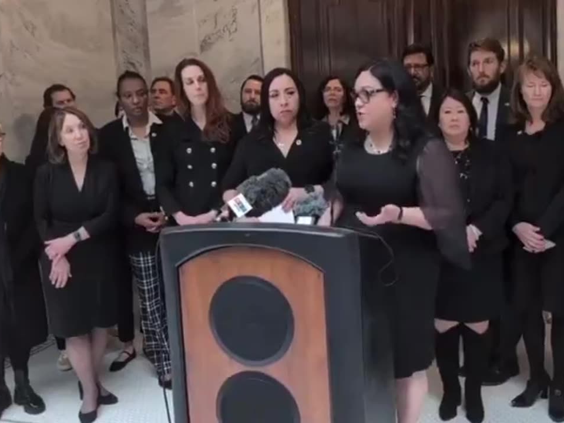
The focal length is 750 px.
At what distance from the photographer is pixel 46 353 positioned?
450 centimetres

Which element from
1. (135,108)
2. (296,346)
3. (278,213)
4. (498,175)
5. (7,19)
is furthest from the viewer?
(7,19)

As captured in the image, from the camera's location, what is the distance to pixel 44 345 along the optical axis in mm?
4651

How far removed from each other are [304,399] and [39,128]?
10.3 feet

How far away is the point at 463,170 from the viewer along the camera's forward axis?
2.99 meters

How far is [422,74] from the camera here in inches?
157

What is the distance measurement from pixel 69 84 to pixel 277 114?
2.65m

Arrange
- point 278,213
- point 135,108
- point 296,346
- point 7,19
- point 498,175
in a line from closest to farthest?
point 296,346 < point 278,213 < point 498,175 < point 135,108 < point 7,19

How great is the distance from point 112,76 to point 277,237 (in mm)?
4349

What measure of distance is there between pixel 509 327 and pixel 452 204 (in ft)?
5.12

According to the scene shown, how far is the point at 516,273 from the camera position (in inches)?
124

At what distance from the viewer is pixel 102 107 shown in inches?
217

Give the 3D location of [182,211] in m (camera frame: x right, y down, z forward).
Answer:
(-0.46, 0.00, 3.47)

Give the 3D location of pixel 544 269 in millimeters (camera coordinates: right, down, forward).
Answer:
(1081, 241, 3063)

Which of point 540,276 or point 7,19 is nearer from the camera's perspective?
point 540,276

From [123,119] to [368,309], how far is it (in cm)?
252

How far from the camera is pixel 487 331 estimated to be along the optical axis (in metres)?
3.06

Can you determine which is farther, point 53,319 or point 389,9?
point 389,9

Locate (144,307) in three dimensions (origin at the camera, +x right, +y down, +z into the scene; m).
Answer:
(-0.70, 0.49, 3.81)

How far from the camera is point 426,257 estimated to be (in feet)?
7.78

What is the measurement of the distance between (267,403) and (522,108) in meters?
1.96

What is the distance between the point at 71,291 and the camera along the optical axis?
11.0 feet

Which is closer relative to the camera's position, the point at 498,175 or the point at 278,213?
the point at 278,213
